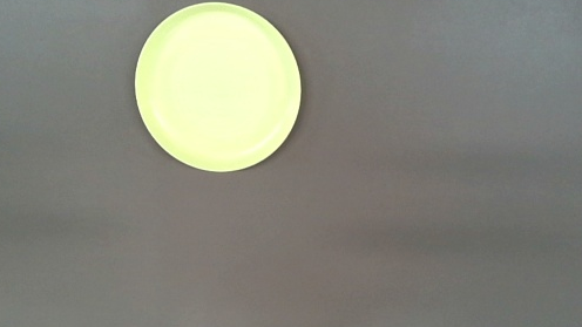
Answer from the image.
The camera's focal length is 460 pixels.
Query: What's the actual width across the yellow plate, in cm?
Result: 18 cm
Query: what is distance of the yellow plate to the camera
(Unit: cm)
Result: 51 cm
